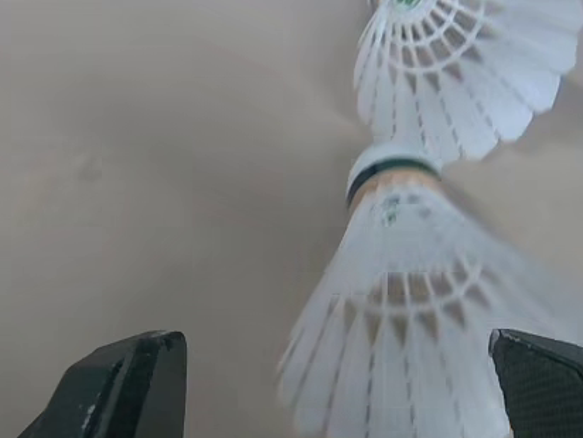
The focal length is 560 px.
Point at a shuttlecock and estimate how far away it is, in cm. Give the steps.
Location: (470, 38)
Opposite edges: (357, 60), (575, 60)
Apparent span = 575 - 357 = 218 px
Real span ≈ 6.4 cm
Distance = focal length × real span / apparent span = 560 × 6.4 / 218 = 16.4 cm
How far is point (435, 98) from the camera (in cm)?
16.9
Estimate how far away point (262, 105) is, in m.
0.172
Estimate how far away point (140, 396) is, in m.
0.071
